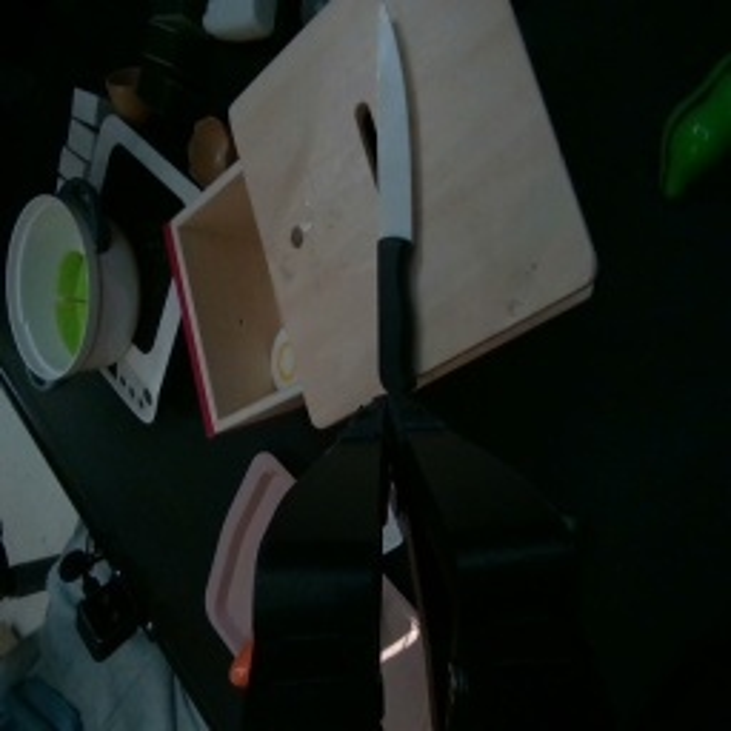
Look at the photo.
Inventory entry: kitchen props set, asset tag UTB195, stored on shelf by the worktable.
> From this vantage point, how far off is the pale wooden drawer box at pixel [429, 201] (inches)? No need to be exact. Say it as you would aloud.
Eight inches
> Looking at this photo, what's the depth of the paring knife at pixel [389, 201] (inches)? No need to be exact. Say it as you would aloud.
Eight inches
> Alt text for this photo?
A black gripper holds a knife by its handle above a pale wooden board on a dark table.
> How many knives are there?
Just one
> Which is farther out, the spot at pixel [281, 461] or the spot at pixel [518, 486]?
The spot at pixel [281, 461]
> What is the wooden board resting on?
The board is resting partly on an open wooden box with a red edge.
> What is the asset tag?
The asset tag is UTB195.
